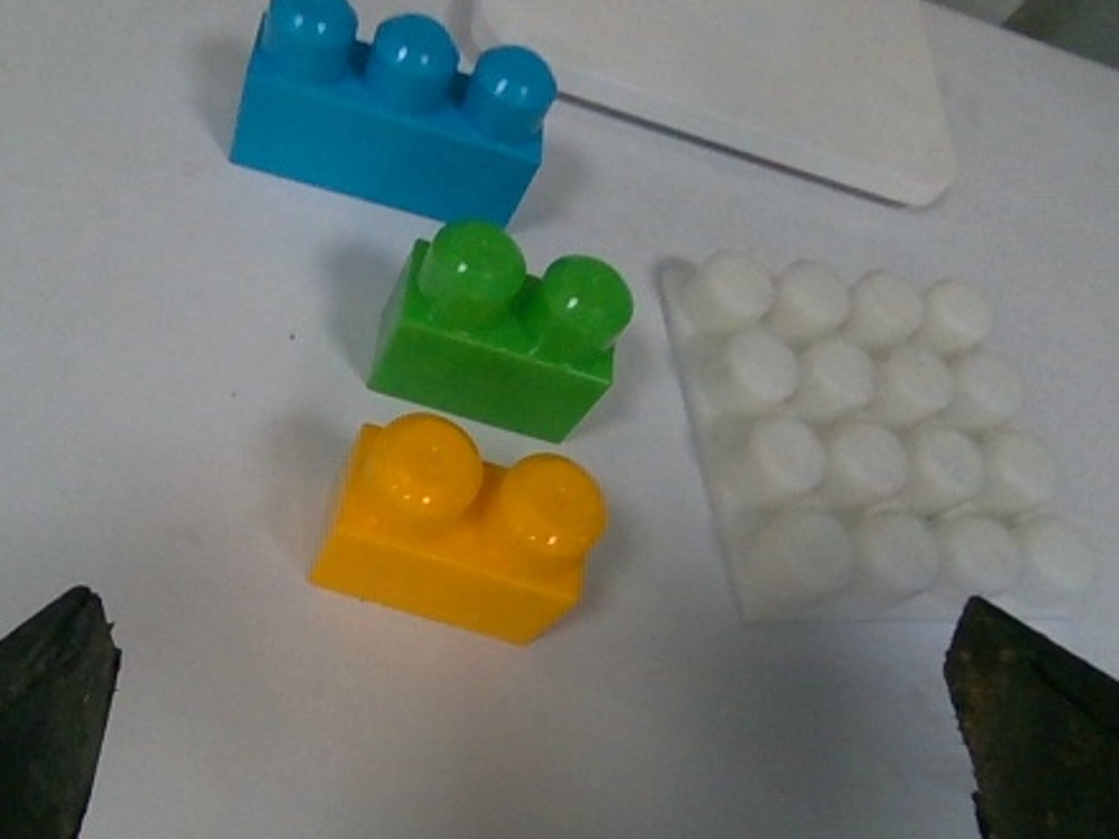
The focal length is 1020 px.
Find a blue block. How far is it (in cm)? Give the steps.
Position in the image: (380, 120)
Edges: (251, 65), (541, 150)
Span in the image = sqrt((541 - 251)^2 + (150 - 65)^2) = 302 px
Physical span: about 9.3 cm
Depth = focal length * physical span / span in the image = 1020 * 9.3 / 302 = 31.4 cm
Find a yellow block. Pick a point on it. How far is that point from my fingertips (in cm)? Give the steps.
Where the fingertips would meet: at (527, 626), depth: about 10.2 cm
Yellow block: at (441, 535), depth: about 24.1 cm
Forward = object depth - fingertip depth = 24.1 - 10.2 = 13.9 cm
Right of the fingertips: about -0.6 cm
Down from the fingertips: about 0.4 cm
Total distance = sqrt(forward^2 + right^2 + down^2) = sqrt(13.9^2 + (-0.6)^2 + 0.4^2) = 13.9 cm
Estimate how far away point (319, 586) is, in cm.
26.9
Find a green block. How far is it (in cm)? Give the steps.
Position in the image: (497, 344)
Edges: (393, 296), (611, 359)
Span in the image = sqrt((611 - 393)^2 + (359 - 296)^2) = 227 px
Physical span: about 6.4 cm
Depth = focal length * physical span / span in the image = 1020 * 6.4 / 227 = 28.8 cm
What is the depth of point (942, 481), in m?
0.33
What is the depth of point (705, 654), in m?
0.30
